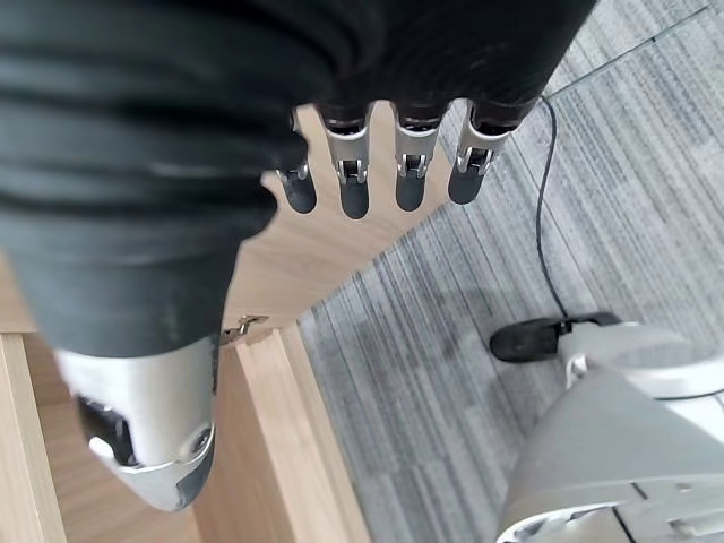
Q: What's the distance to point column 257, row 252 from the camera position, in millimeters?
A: Roughly 436 millimeters.
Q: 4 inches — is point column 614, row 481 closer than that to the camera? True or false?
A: False.
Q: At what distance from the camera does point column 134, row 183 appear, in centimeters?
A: Roughly 4.4 centimeters.
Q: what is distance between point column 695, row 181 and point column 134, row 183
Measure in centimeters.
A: Roughly 70.4 centimeters.
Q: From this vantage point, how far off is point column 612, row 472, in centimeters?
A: Roughly 14.9 centimeters.
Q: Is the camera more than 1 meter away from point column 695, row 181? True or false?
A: False.
